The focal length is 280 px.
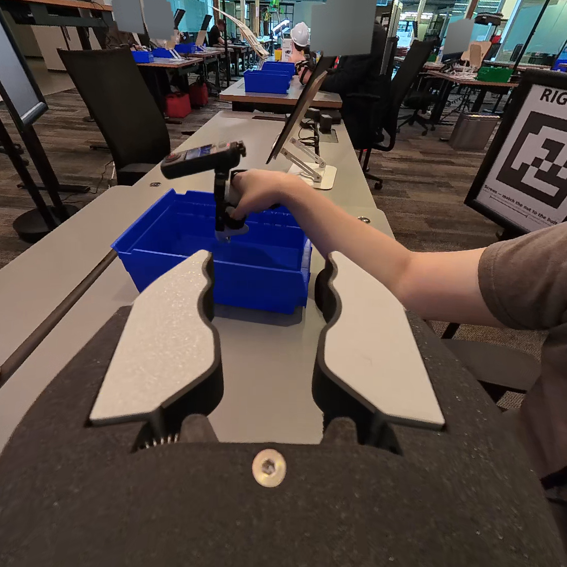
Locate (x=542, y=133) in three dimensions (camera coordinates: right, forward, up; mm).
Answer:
(531, 586, 311)

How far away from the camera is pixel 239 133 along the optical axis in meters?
1.332

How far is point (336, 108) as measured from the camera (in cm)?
169.9

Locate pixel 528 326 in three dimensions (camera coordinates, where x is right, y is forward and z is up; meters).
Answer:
(0.280, 0.338, -0.047)

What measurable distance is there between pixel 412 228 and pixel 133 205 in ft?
6.507

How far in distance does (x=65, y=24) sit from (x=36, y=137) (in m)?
0.766

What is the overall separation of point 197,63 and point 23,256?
493.7 centimetres

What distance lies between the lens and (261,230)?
57.8cm

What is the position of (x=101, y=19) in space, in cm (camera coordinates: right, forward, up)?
(-144.6, 206.5, 210.3)

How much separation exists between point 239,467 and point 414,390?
0.044 meters

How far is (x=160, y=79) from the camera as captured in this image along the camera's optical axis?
390.1cm

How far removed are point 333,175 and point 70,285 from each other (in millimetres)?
861

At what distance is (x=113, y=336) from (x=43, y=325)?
454 mm

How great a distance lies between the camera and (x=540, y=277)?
30.6 centimetres

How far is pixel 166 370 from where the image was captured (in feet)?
0.232

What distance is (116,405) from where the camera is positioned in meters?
0.062

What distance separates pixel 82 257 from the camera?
52.9 cm

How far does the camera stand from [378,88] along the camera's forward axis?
181.4 cm
